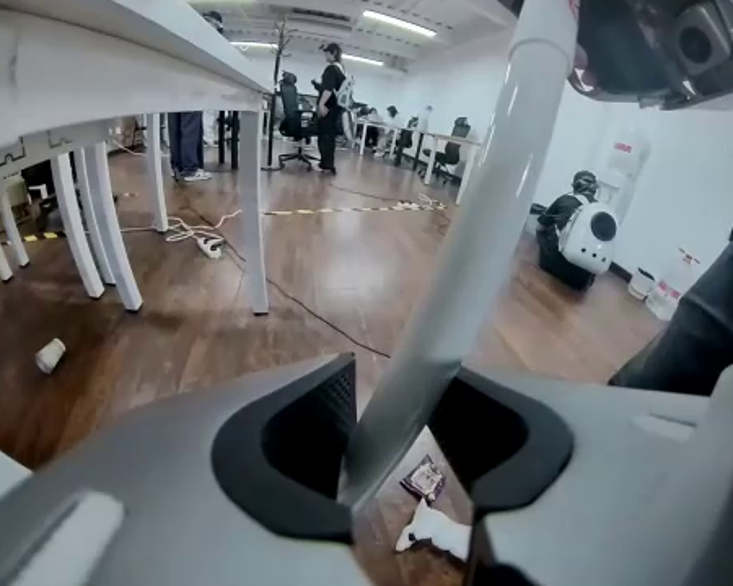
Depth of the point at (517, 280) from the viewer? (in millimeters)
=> 1381 mm.
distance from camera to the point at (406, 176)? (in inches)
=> 133.5 in.
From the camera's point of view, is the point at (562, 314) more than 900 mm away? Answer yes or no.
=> Yes.
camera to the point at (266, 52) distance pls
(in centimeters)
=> 367.9 cm.
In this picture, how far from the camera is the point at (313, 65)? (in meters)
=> 3.916 m.
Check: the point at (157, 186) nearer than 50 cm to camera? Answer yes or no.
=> No.
